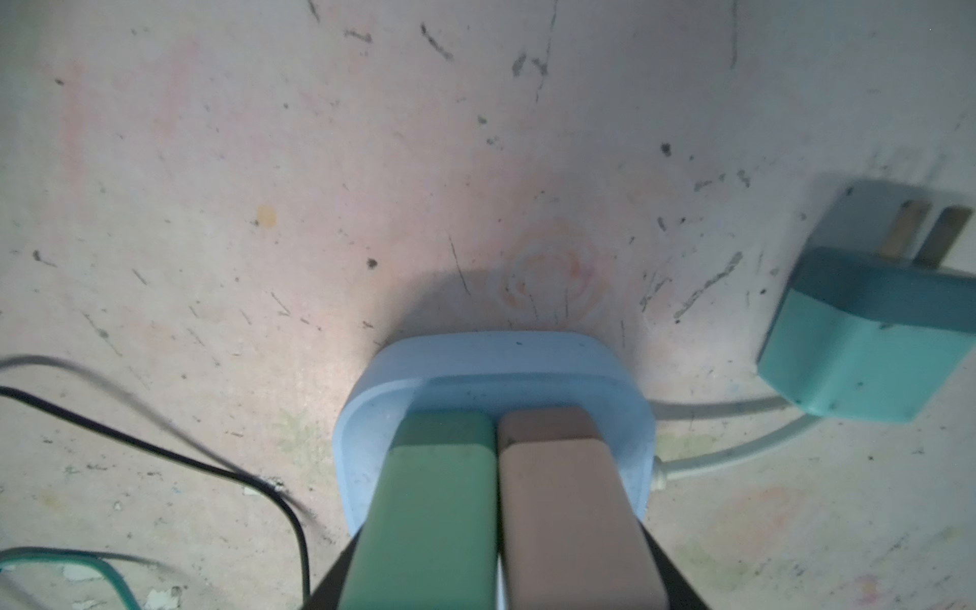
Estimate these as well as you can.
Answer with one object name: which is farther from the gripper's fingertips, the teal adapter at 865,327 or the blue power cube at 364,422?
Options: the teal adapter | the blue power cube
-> the teal adapter
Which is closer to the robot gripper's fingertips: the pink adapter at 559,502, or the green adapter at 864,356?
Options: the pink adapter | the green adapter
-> the pink adapter
